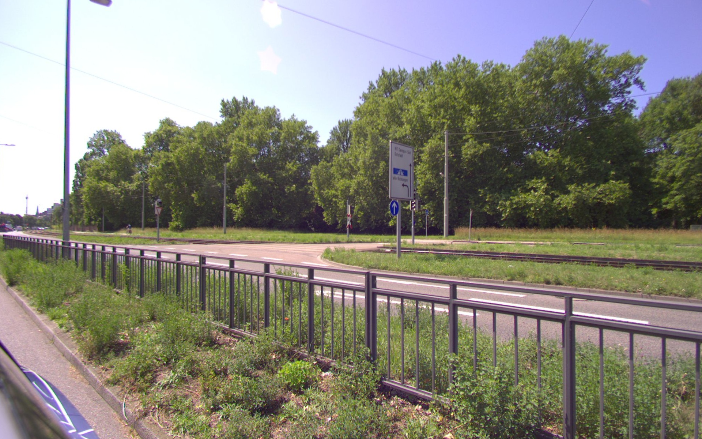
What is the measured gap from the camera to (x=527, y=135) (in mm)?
44650

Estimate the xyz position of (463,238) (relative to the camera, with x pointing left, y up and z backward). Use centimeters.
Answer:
(-1108, -184, -3429)

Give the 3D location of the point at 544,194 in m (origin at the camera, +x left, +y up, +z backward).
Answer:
(-21.07, 2.41, -38.57)

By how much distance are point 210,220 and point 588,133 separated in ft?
194

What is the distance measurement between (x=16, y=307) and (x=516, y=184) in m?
42.5

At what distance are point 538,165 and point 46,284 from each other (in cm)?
4244

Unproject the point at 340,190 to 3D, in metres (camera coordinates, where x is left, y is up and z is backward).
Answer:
(0.65, 3.70, -50.44)

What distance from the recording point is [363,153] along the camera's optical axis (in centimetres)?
5490

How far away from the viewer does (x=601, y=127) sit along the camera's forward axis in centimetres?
4192

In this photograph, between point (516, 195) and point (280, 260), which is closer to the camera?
point (280, 260)

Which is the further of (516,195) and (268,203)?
(268,203)

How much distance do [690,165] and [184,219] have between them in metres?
75.6

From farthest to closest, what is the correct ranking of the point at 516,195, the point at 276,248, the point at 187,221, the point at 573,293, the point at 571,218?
1. the point at 187,221
2. the point at 516,195
3. the point at 571,218
4. the point at 276,248
5. the point at 573,293

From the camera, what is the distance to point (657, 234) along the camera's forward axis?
30692mm

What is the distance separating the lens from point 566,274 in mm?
9721

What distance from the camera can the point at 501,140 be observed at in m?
49.3

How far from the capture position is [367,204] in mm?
48878

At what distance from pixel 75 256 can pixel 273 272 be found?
546cm

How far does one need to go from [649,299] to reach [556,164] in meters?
35.6

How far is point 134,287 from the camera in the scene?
671cm

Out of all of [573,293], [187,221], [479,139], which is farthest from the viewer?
[187,221]

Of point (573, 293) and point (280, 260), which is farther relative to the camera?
point (280, 260)

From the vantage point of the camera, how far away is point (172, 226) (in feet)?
238
